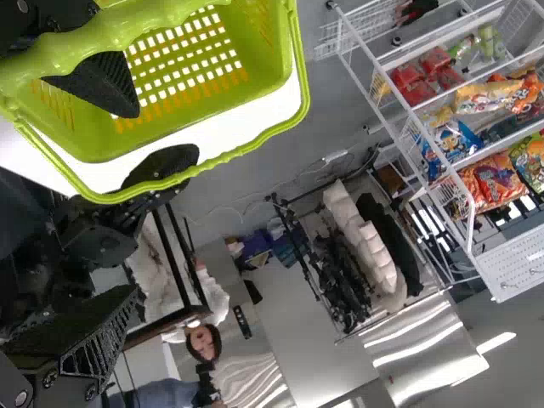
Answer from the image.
Q1. does the spot at (263, 300) exceed 2.5 m in distance from the camera
A1. yes

Q2. Distance, the spot at (456, 377) to the spot at (469, 33)? No need to be exact.
A2. 3.2 m

Q3. Which is closer to the camera if you compare the spot at (270, 320) and the spot at (135, 72)?
A3. the spot at (135, 72)

Q4. Report the depth value at the spot at (469, 33). No need to be exact.
A4. 1.5 m

